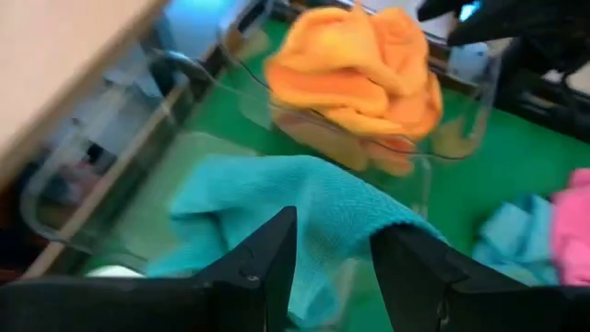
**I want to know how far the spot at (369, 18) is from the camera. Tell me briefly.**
Looks like 29.3 centimetres.

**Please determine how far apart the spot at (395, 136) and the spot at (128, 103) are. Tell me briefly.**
Roughly 28.5 centimetres in a straight line.

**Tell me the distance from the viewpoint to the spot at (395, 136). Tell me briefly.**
Roughly 26.1 centimetres from the viewpoint.

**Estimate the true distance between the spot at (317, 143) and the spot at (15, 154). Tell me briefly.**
Somewhere around 30.5 centimetres.

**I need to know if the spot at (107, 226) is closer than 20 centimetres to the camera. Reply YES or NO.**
NO.

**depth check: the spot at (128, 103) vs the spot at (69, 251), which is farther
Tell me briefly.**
Farther: the spot at (128, 103)

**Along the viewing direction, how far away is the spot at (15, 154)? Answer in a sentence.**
I'd estimate 29.4 centimetres.

